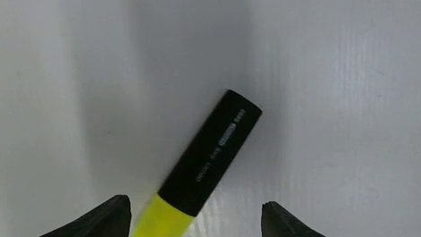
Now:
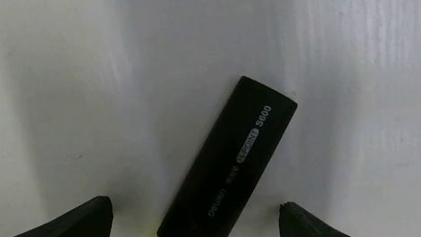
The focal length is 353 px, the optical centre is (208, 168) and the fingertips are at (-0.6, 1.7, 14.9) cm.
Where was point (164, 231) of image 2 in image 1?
[165, 190]
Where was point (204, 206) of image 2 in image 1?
[194, 173]
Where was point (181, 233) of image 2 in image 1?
[176, 193]
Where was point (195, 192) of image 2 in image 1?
[189, 163]
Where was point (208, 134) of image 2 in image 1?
[202, 126]
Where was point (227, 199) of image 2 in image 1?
[210, 170]
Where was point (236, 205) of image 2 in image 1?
[216, 175]
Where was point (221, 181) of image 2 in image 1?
[207, 157]
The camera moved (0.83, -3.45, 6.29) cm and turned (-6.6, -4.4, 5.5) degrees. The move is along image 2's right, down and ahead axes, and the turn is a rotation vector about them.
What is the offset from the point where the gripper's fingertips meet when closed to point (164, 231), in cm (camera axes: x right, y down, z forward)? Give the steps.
In image 1: (165, 190)
Lens distortion: small
Without the rotation = (165, 190) rotated by (6.6, 4.4, -5.5) degrees = (193, 152)
Disparity in y = 152 - 231 = -79 px
Pixels from centre = 152 - 168 = -16 px
Depth = (focal length · move down - pixels from centre · move ahead) / disparity = (353 · (-3.45) - (-16) · 6.29) / (-79) = (-1217.85 - (-100.64)) / (-79) = -1117.21 / (-79) = 14.1 cm
Right of the camera = (x - centre x) · depth / focal length = (164 - 208) · 14.1 / 353 = -1.8 cm
Down from the camera = (y - centre y) · depth / focal length = (231 - 168) · 14.1 / 353 = 2.5 cm
Offset = (right, down, depth) - fingertips = (-1.8, 2.5, 14.1) - (-0.6, 1.7, 14.9) = (-1.2, 0.8, -0.8) cm
Between the fingers? yes
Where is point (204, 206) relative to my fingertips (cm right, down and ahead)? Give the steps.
In image 1: (194, 173)
Lens distortion: small
Without the rotation = (194, 173) rotated by (6.6, 4.4, -5.5) degrees = (220, 132)
Disparity in y = 132 - 206 = -74 px
Pixels from centre = 132 - 168 = -36 px
Depth = (focal length · move down - pixels from centre · move ahead) / disparity = (353 · (-3.45) - (-36) · 6.29) / (-74) = (-1217.85 - (-226.44)) / (-74) = -991.41 / (-74) = 13.4 cm
Right of the camera = (x - centre x) · depth / focal length = (204 - 208) · 13.4 / 353 = -0.2 cm
Down from the camera = (y - centre y) · depth / focal length = (206 - 168) · 13.4 / 353 = 1.4 cm
Offset = (right, down, depth) - fingertips = (-0.2, 1.4, 13.4) - (-0.6, 1.7, 14.9) = (0.4, -0.3, -1.5) cm
Between the fingers? maybe
